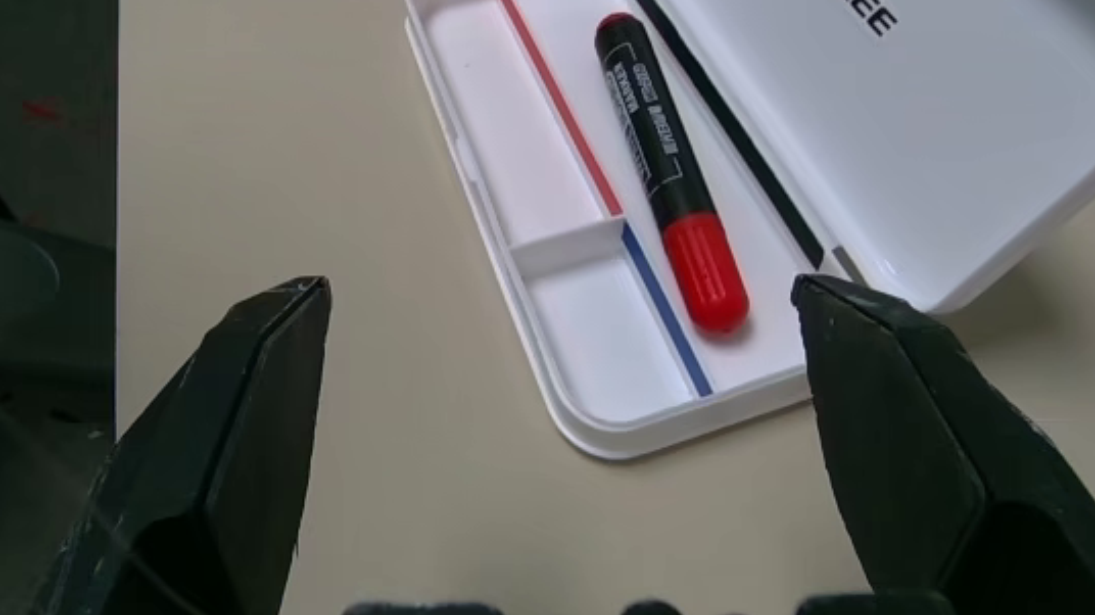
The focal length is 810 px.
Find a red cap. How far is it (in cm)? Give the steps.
Location: (697, 244)
Endpoints: (685, 216), (727, 329)
Apparent size = sqrt((727 - 685)^2 + (329 - 216)^2) = 121 px
Physical size: about 3.4 cm
Distance = focal length * physical size / apparent size = 810 * 3.4 / 121 = 22.8 cm
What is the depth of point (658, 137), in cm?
24.3
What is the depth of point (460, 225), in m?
0.25
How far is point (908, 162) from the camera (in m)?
0.20
